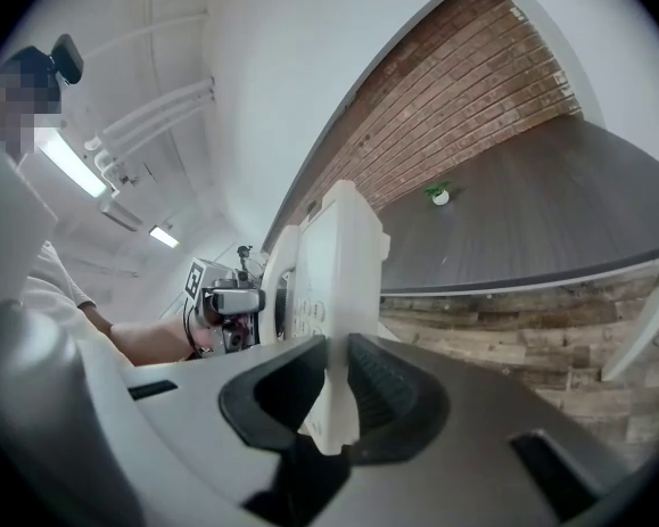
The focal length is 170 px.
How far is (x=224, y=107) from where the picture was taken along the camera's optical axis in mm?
1189

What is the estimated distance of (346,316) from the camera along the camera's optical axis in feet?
0.381

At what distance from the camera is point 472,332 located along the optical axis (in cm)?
77.0

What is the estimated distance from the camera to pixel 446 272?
336 millimetres

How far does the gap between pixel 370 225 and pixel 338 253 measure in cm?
3.3

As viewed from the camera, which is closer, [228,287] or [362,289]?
[362,289]

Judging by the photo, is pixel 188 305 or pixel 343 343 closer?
pixel 343 343

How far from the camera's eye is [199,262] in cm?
23.5

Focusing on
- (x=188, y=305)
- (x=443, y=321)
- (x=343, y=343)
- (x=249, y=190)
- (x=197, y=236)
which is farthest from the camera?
(x=197, y=236)

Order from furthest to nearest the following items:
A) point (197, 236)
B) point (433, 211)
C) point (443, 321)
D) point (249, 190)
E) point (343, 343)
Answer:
point (197, 236)
point (249, 190)
point (443, 321)
point (433, 211)
point (343, 343)

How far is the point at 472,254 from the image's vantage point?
0.306 m

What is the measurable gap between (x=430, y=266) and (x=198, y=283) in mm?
482

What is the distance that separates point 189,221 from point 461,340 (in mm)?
5197

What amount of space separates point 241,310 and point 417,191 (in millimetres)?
1067

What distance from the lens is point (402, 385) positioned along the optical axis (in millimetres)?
60

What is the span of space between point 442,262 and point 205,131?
306.0 centimetres

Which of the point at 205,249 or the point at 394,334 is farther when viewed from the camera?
the point at 205,249

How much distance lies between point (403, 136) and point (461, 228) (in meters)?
0.734

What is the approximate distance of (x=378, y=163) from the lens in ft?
3.292

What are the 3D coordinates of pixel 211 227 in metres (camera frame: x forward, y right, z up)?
(4.110, -3.225, 0.950)

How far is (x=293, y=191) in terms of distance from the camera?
1804 millimetres

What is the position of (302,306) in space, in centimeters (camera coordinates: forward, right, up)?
(15.1, -2.4, -3.9)

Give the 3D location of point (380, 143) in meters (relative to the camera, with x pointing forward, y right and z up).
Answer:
(0.893, 0.312, 0.737)
